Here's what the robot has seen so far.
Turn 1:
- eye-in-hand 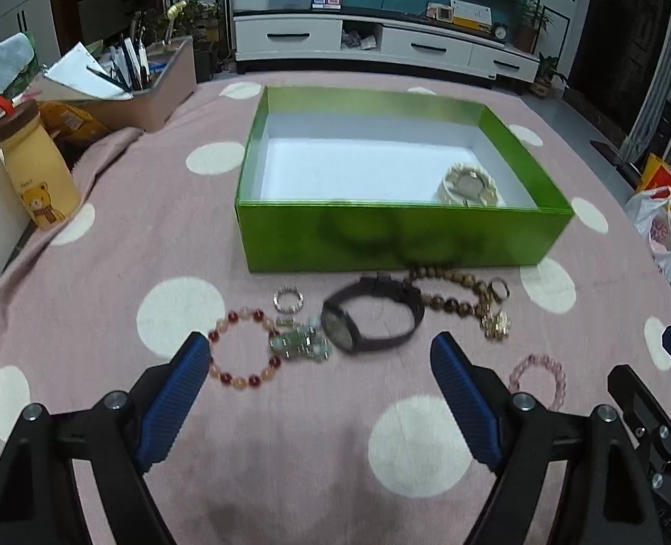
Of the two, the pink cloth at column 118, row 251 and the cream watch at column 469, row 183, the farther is the cream watch.
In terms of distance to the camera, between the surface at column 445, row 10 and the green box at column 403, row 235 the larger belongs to the surface at column 445, row 10.
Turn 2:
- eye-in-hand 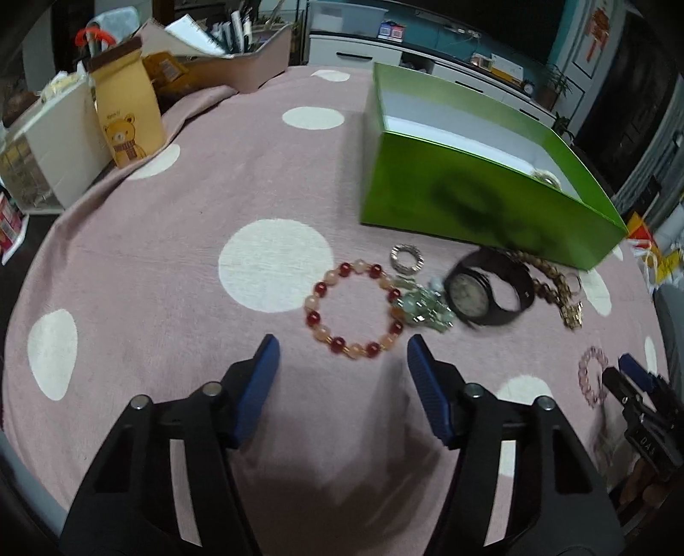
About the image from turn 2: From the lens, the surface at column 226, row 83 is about 285 mm away.
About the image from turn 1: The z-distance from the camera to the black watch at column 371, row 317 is 237 mm.
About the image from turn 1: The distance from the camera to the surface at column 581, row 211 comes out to 346 mm.
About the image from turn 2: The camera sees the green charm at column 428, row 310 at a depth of 145 mm.
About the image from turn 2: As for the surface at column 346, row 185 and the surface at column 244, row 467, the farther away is the surface at column 346, row 185.
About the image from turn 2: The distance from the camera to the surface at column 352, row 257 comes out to 167 mm.
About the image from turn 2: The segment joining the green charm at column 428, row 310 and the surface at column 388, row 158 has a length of 89 mm.
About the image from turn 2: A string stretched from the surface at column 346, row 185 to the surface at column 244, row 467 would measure 204 mm.
